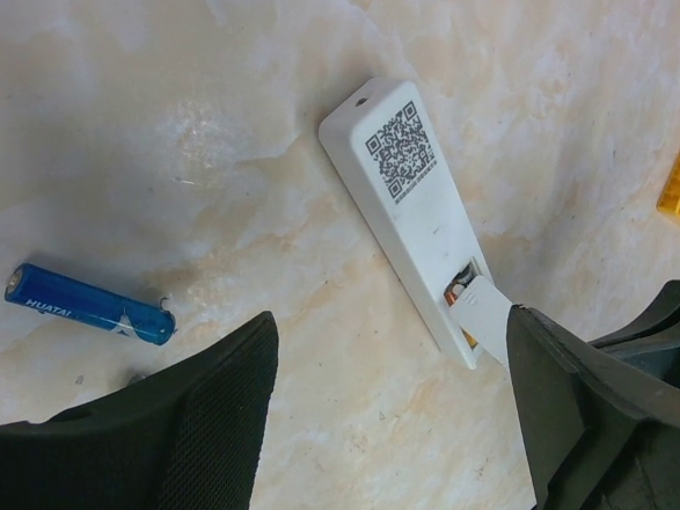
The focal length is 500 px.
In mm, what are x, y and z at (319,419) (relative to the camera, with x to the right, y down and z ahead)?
(-9, 72, 221)

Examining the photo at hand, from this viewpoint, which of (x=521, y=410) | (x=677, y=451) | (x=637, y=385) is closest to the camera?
(x=677, y=451)

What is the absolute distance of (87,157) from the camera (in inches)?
5.50

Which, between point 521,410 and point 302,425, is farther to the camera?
point 302,425

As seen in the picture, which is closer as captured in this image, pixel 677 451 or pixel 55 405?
pixel 677 451

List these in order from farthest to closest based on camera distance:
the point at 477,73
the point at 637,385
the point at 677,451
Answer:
the point at 477,73
the point at 637,385
the point at 677,451

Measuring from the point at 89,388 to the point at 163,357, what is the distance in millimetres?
22

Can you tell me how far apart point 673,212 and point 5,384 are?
46.9 centimetres

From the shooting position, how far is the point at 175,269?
6.41 inches

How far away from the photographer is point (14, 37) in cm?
12.4

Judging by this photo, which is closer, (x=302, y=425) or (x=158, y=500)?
(x=158, y=500)

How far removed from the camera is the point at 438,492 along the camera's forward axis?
30.4 centimetres

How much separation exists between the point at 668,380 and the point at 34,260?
0.835 feet

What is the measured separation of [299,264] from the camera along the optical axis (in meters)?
0.191

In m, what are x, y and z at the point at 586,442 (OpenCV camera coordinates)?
(0.046, 0.035, 0.088)

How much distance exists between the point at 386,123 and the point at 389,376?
127mm

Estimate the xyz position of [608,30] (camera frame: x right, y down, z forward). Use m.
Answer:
(0.160, -0.134, 0.281)

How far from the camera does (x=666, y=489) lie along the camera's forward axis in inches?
2.41

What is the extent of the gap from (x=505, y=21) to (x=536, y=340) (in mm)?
167

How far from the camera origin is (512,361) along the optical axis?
0.144m

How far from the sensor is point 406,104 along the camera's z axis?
0.173 m

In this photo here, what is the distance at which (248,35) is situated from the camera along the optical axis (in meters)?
0.156

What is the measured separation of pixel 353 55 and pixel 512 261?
16.0 centimetres
